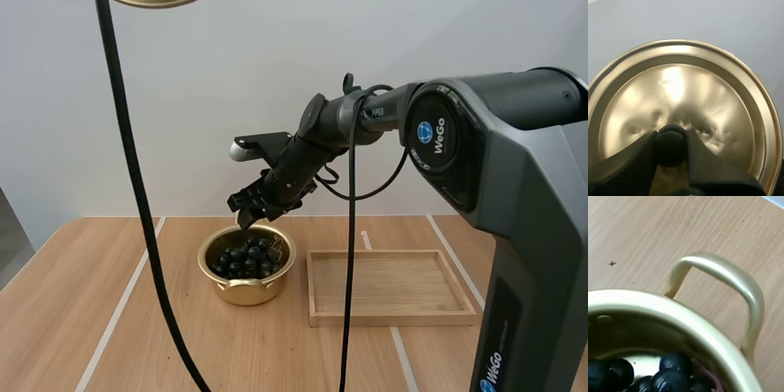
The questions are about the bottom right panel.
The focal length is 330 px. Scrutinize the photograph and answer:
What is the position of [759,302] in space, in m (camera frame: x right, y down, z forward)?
(0.033, 0.004, 0.150)

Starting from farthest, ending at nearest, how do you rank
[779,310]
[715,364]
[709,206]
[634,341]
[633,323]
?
[709,206] → [779,310] → [634,341] → [633,323] → [715,364]

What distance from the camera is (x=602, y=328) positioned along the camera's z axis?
0.195 m

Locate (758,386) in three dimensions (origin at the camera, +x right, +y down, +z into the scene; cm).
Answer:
(3.3, 4.2, 15.0)

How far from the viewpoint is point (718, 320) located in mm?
240

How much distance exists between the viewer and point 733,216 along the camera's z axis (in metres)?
0.270

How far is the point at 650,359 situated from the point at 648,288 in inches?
2.28

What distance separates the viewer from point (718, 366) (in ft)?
0.525

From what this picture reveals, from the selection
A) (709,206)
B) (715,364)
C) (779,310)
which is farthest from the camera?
(709,206)

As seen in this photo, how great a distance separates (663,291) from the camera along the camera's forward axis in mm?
255

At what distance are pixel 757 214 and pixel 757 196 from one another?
0.64 inches

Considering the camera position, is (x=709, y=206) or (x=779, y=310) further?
(x=709, y=206)

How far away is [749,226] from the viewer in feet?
0.870

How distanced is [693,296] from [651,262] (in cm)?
4.5

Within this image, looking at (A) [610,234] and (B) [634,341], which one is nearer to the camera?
(B) [634,341]

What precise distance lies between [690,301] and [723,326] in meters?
0.031

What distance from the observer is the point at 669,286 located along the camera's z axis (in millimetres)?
177

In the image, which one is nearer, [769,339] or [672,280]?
[672,280]

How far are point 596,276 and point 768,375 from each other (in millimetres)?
152

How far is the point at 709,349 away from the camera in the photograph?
0.161 metres

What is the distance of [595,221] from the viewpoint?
286 millimetres

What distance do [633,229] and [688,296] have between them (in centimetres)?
7.6

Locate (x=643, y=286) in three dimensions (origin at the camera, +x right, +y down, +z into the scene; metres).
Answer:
(-0.033, -0.005, 0.258)
